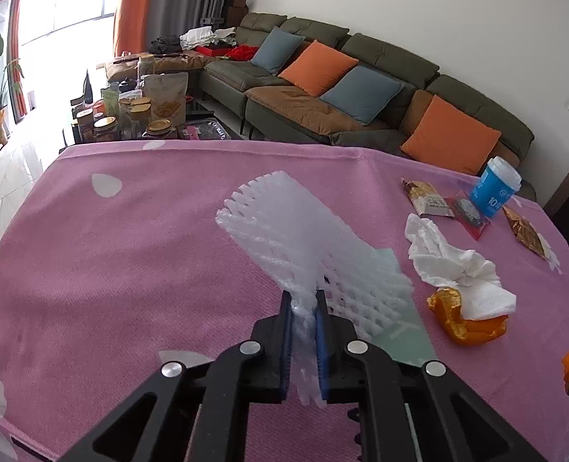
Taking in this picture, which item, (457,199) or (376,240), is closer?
(376,240)

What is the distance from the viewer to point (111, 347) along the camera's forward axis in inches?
3.82

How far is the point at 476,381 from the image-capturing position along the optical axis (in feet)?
0.379

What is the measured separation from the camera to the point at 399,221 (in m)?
0.207

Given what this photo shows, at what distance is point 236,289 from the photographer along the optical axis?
5.46 inches

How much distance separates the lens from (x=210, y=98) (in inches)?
69.27

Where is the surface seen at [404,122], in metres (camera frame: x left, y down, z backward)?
(-0.676, -0.629, -1.246)

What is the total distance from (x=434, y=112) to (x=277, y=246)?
4.395 feet

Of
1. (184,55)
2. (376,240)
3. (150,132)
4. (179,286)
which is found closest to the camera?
(179,286)

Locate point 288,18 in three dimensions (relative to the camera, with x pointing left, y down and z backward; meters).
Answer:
(0.007, -2.064, -1.817)

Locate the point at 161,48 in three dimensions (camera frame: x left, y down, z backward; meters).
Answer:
(1.237, -1.770, -1.776)

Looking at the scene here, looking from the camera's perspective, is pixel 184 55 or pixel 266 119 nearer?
pixel 266 119

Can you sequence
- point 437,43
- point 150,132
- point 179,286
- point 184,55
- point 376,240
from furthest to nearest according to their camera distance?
point 184,55, point 437,43, point 150,132, point 376,240, point 179,286

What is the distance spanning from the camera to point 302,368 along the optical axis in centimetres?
10.1

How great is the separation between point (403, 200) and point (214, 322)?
20.1cm

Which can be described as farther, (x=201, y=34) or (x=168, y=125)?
(x=201, y=34)

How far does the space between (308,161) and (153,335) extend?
0.204 m

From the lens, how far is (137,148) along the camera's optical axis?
20.6 cm

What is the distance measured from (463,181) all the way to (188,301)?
0.373m

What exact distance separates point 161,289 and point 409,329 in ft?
0.482

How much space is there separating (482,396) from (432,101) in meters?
1.380

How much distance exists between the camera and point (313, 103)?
50.81 inches

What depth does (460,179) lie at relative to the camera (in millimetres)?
301
